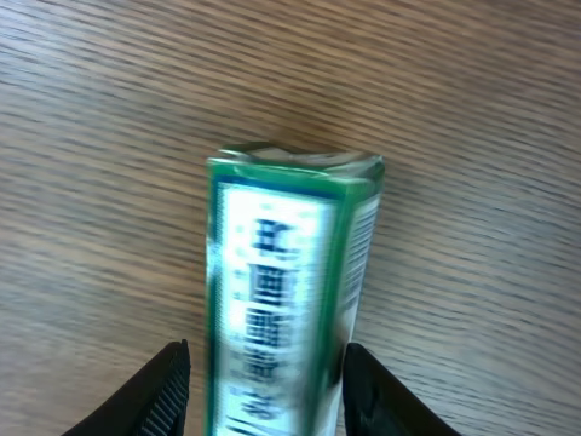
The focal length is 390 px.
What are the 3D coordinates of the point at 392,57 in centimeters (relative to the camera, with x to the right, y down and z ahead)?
(2.5, -3.9, 9.8)

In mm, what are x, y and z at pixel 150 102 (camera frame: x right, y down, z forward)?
(-36, -30, 99)

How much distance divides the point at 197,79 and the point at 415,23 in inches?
2.15

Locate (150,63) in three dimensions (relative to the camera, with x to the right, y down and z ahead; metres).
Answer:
(-0.035, -0.039, 0.096)

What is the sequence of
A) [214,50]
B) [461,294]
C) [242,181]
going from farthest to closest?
[461,294] → [214,50] → [242,181]

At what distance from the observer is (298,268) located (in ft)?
0.258

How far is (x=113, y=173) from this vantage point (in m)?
0.104

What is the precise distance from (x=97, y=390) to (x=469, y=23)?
0.152 metres

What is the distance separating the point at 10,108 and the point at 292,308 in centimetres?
8.9

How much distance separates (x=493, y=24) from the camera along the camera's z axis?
96mm

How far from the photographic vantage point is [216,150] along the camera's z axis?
0.103 m

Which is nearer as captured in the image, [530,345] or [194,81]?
[194,81]

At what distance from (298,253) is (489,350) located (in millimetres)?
84

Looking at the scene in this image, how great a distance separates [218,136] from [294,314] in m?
0.050

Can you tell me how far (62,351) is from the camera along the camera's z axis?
12.1 centimetres

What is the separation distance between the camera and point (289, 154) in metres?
0.098

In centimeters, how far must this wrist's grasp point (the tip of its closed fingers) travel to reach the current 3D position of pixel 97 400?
7.2

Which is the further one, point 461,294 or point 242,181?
point 461,294

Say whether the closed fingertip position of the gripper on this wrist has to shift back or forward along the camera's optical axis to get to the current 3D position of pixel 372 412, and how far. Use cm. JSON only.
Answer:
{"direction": "back", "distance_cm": 2.3}

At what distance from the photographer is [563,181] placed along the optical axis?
0.109 metres

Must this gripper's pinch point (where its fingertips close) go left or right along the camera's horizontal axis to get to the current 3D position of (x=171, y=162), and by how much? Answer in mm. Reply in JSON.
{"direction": "left", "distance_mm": 26}

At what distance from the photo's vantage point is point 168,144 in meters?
0.102

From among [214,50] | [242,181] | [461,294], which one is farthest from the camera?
[461,294]

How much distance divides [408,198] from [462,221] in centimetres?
1.7

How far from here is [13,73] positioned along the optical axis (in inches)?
3.74

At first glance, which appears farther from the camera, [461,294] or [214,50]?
[461,294]

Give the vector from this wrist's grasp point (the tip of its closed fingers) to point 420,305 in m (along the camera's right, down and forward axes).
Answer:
(0.045, -0.009, 0.025)
